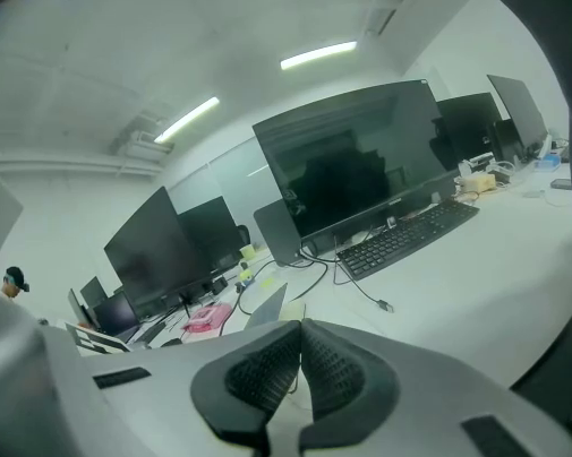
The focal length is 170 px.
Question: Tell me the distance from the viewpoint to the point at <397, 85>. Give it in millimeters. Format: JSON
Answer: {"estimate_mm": 403}

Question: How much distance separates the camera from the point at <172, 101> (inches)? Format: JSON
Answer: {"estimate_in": 100.5}

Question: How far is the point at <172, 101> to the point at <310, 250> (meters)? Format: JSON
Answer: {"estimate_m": 3.875}

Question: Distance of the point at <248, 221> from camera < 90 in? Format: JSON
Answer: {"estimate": false}

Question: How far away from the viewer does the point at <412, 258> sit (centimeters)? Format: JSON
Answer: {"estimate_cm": 33.7}

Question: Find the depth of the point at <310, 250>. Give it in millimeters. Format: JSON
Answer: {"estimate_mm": 639}

